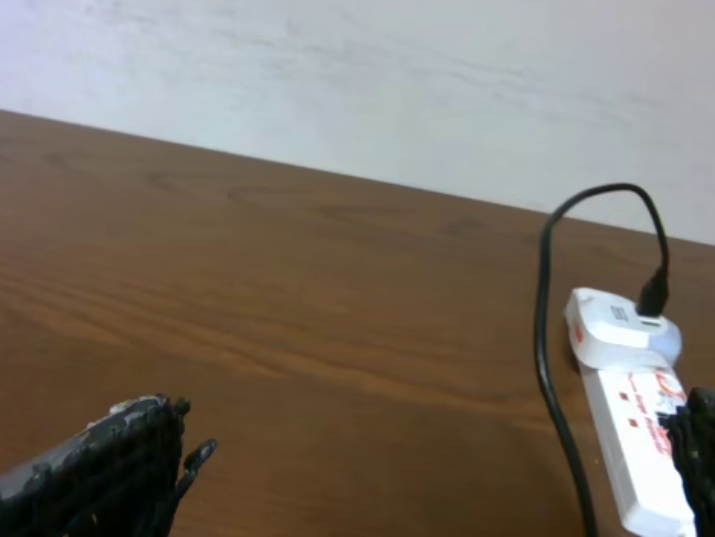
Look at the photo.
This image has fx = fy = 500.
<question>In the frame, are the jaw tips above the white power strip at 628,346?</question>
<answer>No</answer>
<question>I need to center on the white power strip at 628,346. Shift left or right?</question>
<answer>Right</answer>
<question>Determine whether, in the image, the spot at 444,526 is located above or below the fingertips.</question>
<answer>Below</answer>
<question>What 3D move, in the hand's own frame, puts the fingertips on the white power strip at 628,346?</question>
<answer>Right: 14.0 centimeters, down: 12.1 centimeters, forward: 20.8 centimeters</answer>
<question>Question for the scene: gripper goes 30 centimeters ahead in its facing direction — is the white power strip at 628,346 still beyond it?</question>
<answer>No</answer>
